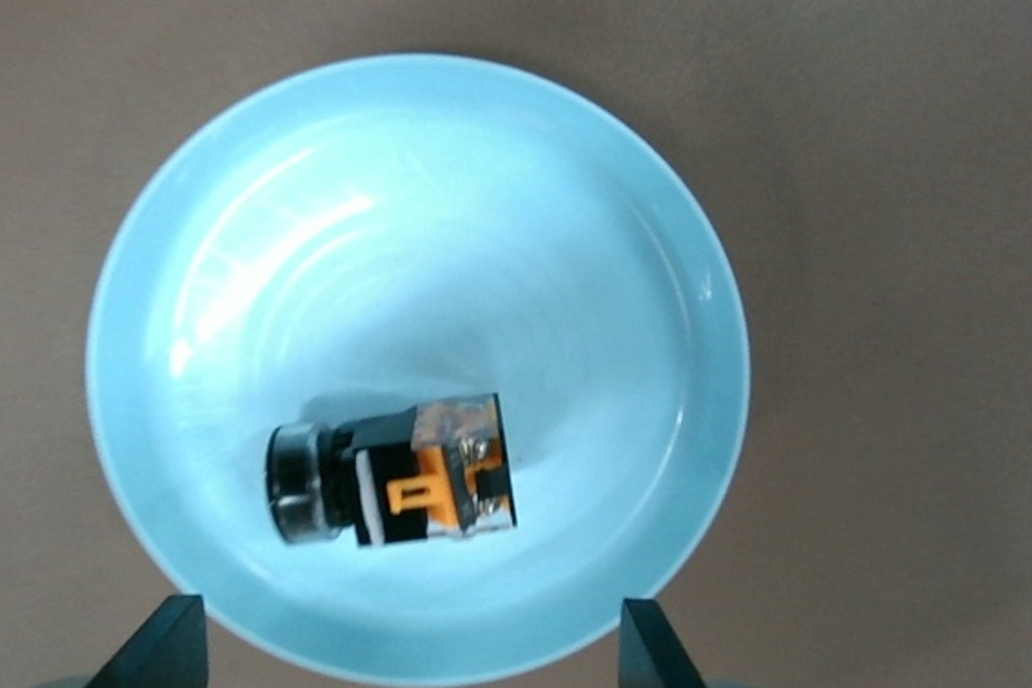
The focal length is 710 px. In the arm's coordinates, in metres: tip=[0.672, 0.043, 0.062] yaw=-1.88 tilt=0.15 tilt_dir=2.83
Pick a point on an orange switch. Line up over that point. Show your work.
Orange switch: pixel (393, 489)
Going straight down, the gripper lands at: (424, 515)
Offset right in the picture ≈ -0.005 m
Offset up in the picture ≈ 0.026 m
Picture right, in the arm's axes = (cos(yaw), sin(yaw)) = (cos(-1.88), sin(-1.88)) = (-0.304, -0.953)
Picture up, in the arm's axes = (-sin(yaw), cos(yaw)) = (0.953, -0.304)
Move = offset right × picture right + offset up × picture up = -0.005 × (-0.304, -0.953) + 0.026 × (0.953, -0.304) = (0.026, -0.003) m
Target = tip + move = (0.672, 0.043) + (0.026, -0.003) = (0.698, 0.040) m
Distance to move = √(0.026² + (-0.003)²) = 0.026 m
Already lined up (within 0.02 m)? 0.026 ≥ 0.02, so no
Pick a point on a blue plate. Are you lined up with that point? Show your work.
Blue plate: pixel (633, 236)
Going straight down, the gripper lands at: (424, 515)
Offset right in the picture ≈ 0.062 m
Offset up in the picture ≈ 0.088 m
Picture right, in the arm's axes = (cos(yaw), sin(yaw)) = (cos(-1.88), sin(-1.88)) = (-0.304, -0.953)
Picture up, in the arm's axes = (-sin(yaw), cos(yaw)) = (0.953, -0.304)
Move = offset right × picture right + offset up × picture up = 0.062 × (-0.304, -0.953) + 0.088 × (0.953, -0.304) = (0.065, -0.086) m
Target = tip + move = (0.672, 0.043) + (0.065, -0.086) = (0.737, -0.043) m
Distance to move = √(0.065² + (-0.086)²) = 0.108 m
Lined up (within 0.02 m)? 0.108 ≥ 0.02, so no
